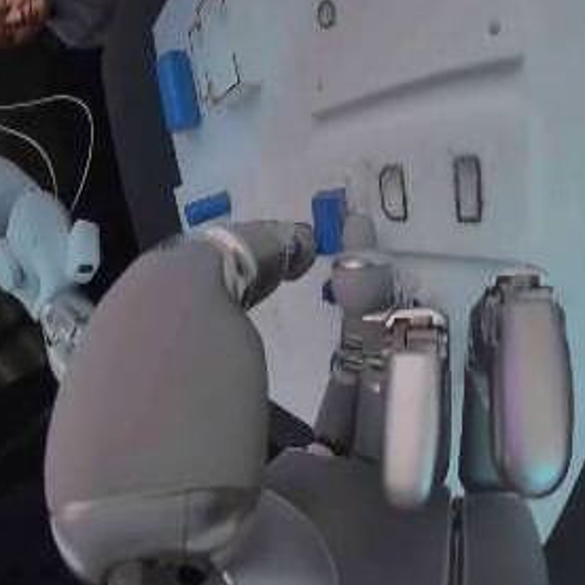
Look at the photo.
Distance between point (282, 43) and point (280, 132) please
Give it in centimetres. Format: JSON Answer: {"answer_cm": 5}
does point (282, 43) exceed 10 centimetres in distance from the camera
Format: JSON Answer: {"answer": true}
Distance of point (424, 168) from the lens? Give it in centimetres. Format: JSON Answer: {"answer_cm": 12}
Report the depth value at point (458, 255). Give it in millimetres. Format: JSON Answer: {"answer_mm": 120}
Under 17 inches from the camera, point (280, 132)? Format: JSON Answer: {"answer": true}
